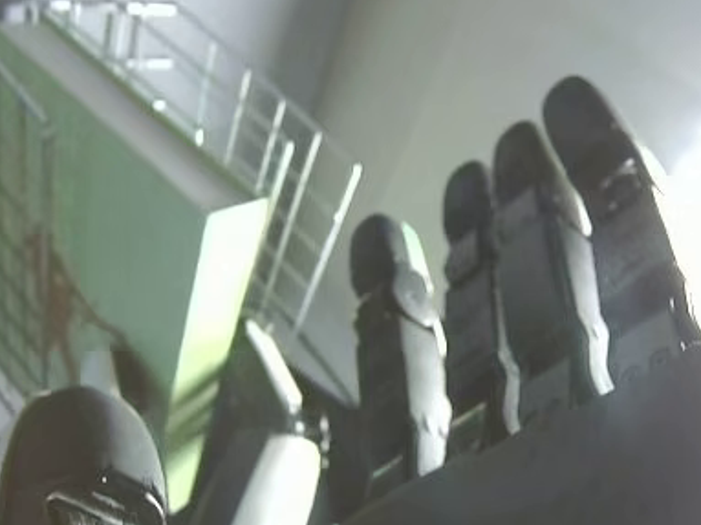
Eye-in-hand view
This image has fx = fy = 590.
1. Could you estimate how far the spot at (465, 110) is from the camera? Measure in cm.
41.9
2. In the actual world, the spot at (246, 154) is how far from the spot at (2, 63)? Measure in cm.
17.1
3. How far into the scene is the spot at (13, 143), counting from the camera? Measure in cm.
28.4
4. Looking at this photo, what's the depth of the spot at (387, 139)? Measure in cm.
45.8
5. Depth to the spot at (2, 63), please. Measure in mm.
269
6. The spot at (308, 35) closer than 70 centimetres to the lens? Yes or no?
Yes.
